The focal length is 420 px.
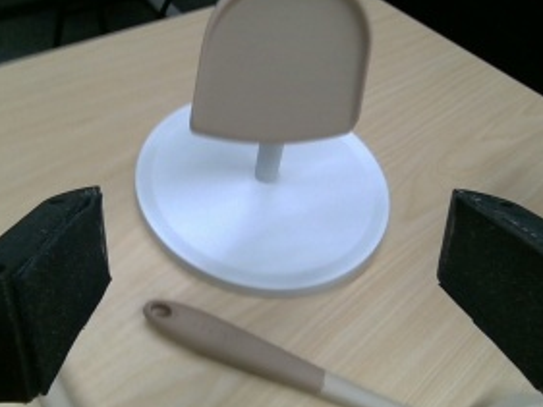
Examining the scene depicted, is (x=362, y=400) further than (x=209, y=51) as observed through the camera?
Yes

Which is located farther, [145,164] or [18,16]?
[18,16]

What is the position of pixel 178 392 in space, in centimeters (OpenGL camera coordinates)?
(-5.5, -11.3, -24.4)

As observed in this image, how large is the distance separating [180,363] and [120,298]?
6.0 cm

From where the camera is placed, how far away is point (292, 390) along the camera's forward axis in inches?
10.11

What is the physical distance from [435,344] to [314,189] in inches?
5.70

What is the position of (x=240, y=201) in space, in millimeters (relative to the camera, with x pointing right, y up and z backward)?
(-25, 1, -329)

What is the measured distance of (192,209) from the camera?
0.315 meters

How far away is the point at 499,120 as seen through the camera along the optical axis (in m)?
0.476

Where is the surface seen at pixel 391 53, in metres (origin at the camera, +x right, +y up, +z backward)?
(0.146, 0.186, -0.529)

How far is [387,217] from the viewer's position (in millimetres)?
344

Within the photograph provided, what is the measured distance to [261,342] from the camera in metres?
0.260

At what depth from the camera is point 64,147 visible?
0.347m

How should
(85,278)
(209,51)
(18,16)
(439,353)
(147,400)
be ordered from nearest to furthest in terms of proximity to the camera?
(85,278) < (209,51) < (147,400) < (439,353) < (18,16)

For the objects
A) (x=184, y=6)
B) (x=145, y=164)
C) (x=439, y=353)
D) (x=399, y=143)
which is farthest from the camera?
(x=184, y=6)

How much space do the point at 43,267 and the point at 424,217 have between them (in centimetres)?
34.0

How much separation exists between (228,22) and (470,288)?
0.547ft

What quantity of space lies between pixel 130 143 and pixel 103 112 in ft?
0.159

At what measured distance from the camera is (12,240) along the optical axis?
0.073 metres

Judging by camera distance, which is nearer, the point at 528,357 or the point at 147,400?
the point at 528,357

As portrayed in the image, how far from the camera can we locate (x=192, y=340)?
25.4 cm

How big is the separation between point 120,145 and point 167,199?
82 mm

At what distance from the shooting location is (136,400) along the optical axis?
0.778ft
